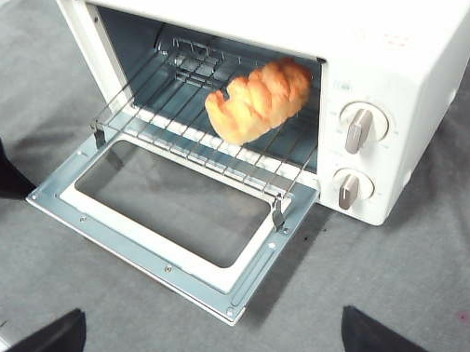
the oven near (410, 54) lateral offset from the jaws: right: 13 cm
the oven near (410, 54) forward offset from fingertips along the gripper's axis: 19 cm
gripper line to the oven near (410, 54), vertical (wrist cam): up: 7 cm
